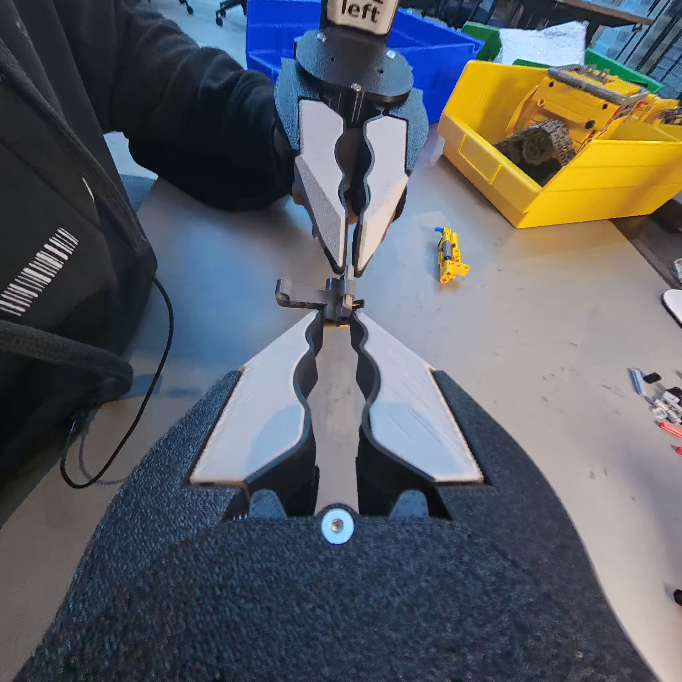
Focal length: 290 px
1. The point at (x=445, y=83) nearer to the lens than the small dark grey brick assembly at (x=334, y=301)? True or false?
False.
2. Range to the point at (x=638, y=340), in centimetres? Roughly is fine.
Maybe 27 centimetres.
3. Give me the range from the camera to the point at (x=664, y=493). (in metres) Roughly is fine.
0.19 metres.
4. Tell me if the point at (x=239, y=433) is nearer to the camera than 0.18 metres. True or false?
True.
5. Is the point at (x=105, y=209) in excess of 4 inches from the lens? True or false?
True.
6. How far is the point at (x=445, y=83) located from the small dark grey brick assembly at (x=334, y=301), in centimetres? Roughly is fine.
My estimate is 51 centimetres.
